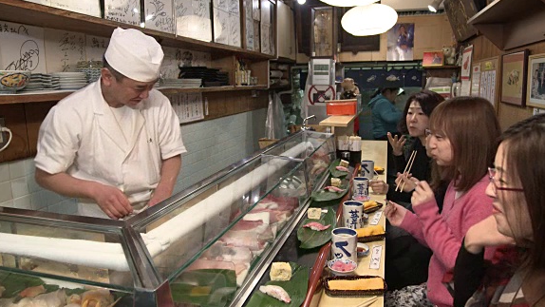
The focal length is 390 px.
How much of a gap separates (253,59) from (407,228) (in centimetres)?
457

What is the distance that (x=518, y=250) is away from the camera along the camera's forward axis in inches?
45.4

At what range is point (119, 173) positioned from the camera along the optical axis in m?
2.10

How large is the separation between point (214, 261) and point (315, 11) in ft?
21.0

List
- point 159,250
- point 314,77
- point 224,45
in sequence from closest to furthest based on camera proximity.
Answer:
point 159,250, point 224,45, point 314,77

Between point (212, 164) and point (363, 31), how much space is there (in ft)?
8.04

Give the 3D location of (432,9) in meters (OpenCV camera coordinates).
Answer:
(2.68, -2.40, 6.36)

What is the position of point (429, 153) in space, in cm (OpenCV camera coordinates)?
(76, 0, 185)

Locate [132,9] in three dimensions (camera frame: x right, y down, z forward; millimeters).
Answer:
(-1083, -1110, 3005)

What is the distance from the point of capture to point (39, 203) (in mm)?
2604

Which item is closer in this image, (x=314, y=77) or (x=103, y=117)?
(x=103, y=117)

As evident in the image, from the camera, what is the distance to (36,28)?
2.56 metres

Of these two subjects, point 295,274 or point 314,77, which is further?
point 314,77

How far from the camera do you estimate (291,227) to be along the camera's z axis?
196 cm

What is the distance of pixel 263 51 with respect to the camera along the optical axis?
5.76m

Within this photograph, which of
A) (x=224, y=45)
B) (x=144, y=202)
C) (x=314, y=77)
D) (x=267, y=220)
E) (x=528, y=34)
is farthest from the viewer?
(x=314, y=77)

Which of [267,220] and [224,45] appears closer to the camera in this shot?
[267,220]

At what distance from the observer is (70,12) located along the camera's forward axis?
92.6 inches

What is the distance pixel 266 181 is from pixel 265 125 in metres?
4.87

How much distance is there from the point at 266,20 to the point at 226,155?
2217 mm

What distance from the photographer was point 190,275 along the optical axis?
3.65 feet

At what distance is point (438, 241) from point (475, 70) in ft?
13.5

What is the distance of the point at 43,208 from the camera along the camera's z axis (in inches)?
104
